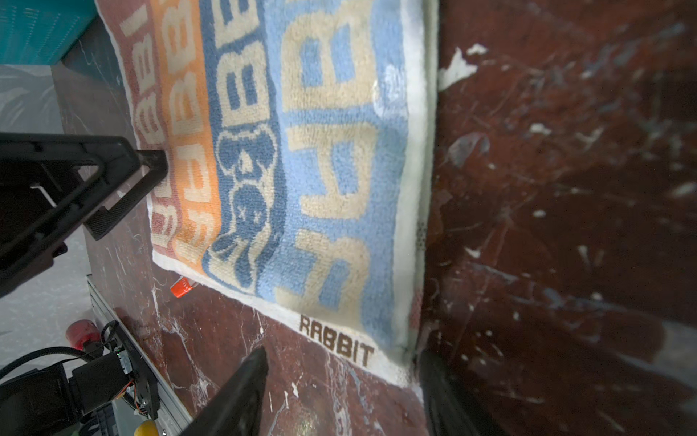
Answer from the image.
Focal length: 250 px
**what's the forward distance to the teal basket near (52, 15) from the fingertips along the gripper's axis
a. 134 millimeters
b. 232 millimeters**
b.

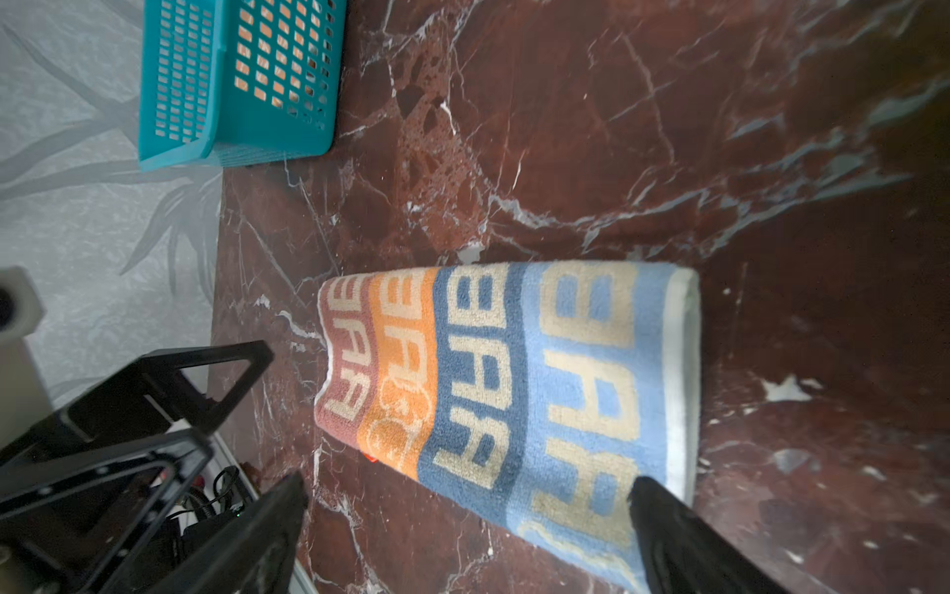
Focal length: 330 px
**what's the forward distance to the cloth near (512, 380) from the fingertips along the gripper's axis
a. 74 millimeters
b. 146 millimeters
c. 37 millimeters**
a.

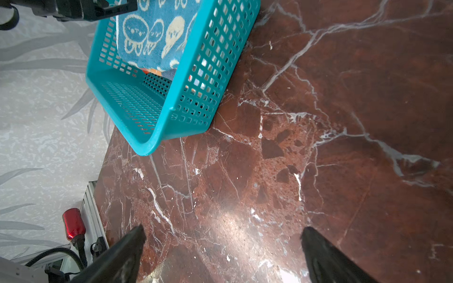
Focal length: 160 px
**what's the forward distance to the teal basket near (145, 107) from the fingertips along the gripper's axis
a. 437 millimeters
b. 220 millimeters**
b.

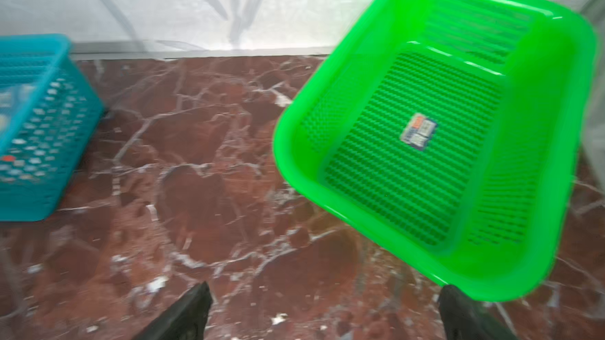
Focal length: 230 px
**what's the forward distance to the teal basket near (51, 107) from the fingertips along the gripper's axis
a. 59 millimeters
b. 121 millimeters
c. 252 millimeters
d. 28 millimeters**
c.

